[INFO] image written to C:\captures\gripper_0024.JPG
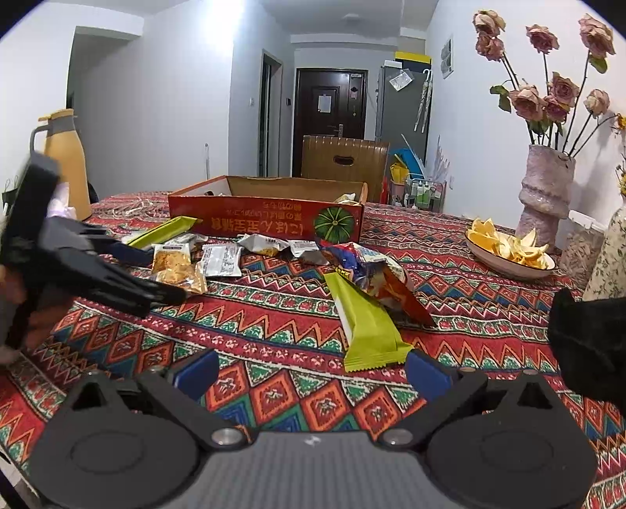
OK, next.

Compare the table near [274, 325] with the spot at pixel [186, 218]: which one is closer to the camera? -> The table near [274, 325] is closer.
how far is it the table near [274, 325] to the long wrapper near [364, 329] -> Around 8.5 cm, point to point.
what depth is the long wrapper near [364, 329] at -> 22.9 cm from the camera.
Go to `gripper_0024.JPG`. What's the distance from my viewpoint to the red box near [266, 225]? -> I'd say 43.4 cm.
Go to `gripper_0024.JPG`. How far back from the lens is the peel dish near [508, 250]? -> Estimated at 37.5 cm.
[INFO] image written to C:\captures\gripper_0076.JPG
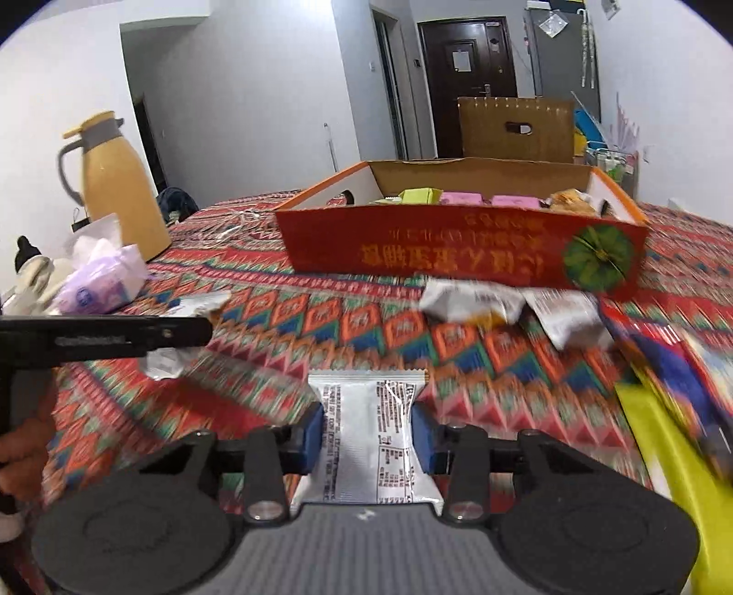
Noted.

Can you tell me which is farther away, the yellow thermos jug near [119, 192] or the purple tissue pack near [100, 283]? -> the yellow thermos jug
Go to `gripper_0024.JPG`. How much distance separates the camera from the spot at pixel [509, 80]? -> 75.9 cm from the camera.
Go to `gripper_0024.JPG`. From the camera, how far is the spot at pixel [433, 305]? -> The spot at pixel [433, 305] sits about 30.5 cm away.
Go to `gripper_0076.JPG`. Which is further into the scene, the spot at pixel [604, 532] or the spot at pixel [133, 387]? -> It's the spot at pixel [133, 387].
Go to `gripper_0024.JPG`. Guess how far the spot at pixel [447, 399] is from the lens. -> Maybe 6.9 cm.
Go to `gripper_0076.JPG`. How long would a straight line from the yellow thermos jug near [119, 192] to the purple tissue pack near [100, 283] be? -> Just about 21.3 cm.
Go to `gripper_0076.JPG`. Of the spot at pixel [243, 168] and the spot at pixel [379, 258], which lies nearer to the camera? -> I'd say the spot at pixel [379, 258].
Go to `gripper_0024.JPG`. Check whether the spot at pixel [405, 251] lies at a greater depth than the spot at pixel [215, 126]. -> nope
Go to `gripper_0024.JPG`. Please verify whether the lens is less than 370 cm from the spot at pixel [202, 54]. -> yep
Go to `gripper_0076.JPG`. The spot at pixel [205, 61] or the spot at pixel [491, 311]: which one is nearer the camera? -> I'd say the spot at pixel [491, 311].
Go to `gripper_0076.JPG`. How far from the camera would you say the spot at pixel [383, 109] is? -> Estimated at 279.8 cm.
